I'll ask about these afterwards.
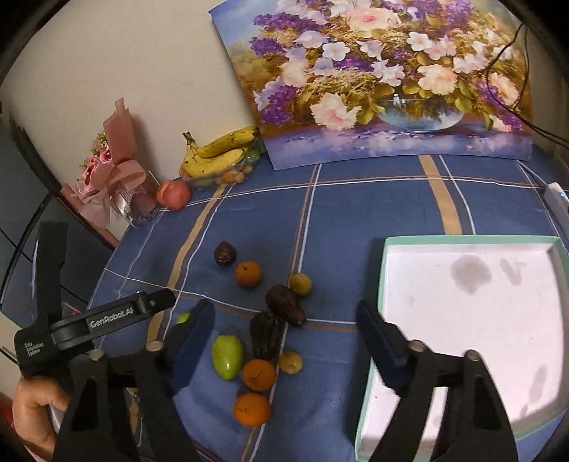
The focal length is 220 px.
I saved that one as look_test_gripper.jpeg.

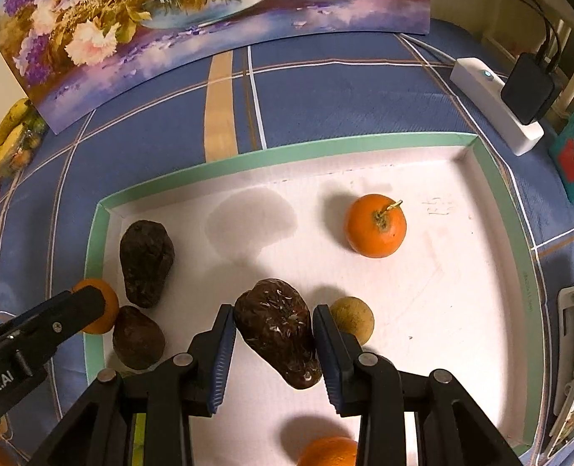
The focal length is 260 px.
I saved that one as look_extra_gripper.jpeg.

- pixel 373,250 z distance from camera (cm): 13.0
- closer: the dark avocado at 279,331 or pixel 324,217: dark avocado at 279,331
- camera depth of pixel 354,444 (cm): 9.6
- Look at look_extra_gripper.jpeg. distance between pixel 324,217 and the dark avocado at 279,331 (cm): 8.1
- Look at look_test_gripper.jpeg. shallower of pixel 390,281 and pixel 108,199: pixel 390,281
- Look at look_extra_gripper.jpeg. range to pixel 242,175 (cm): 16.5
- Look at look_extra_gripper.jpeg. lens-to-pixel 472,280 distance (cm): 13.3
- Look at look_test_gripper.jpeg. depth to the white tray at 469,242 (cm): 18.5
